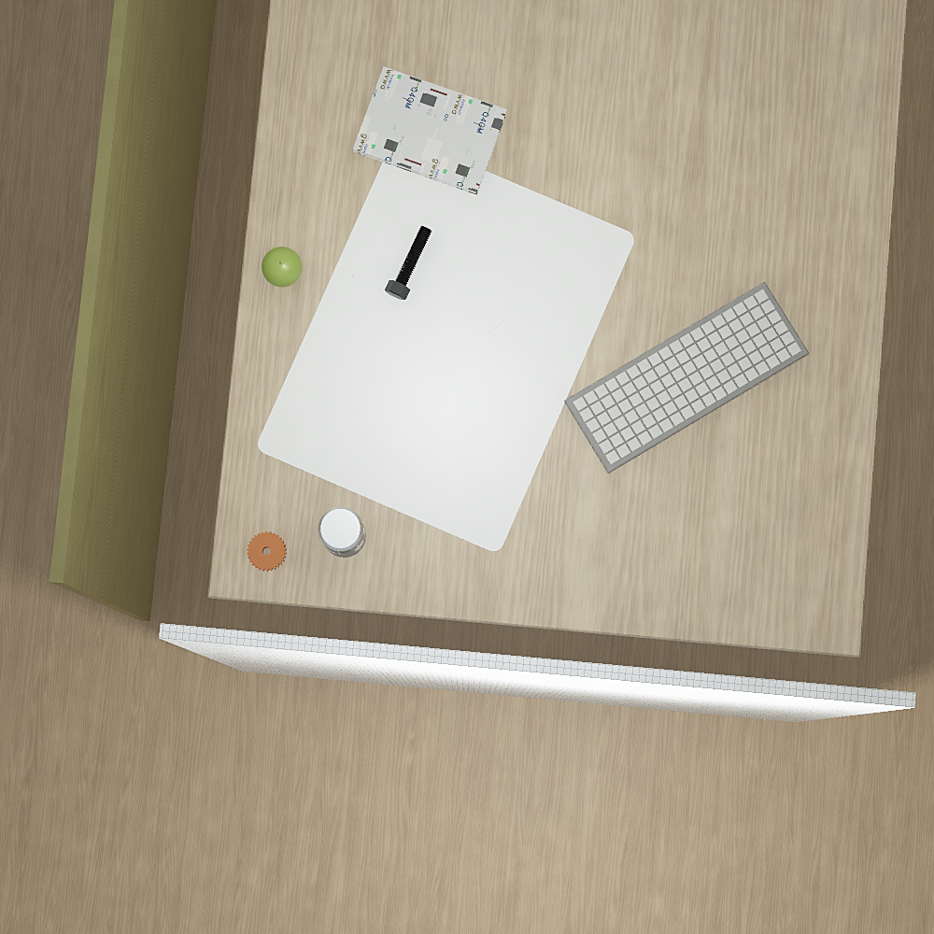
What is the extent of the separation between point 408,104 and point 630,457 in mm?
643

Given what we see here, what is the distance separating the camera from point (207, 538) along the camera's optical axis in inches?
176.60

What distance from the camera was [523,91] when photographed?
3.80 m

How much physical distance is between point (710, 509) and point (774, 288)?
35.6 centimetres

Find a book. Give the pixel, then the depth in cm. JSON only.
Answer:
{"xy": [430, 130], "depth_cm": 377.1}

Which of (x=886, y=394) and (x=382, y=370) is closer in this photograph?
(x=382, y=370)

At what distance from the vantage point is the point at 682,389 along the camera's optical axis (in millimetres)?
3723

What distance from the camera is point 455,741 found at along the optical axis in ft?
14.57

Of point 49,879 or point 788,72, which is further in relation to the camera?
point 49,879

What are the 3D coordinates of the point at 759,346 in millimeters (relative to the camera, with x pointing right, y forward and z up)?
(446, 3733, 183)

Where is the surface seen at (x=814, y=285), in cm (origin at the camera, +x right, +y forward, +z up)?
(53.4, 376.1, 27.9)

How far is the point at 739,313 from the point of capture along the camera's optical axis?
3737mm

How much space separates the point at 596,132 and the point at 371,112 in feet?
1.14

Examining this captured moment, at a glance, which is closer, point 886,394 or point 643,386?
point 643,386

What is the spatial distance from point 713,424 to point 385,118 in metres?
0.69

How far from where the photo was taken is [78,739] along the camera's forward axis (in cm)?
444.2

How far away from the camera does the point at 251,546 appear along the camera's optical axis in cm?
370.0

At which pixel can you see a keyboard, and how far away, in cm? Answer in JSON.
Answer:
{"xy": [686, 377], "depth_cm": 372.8}

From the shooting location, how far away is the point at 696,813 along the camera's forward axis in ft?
14.52
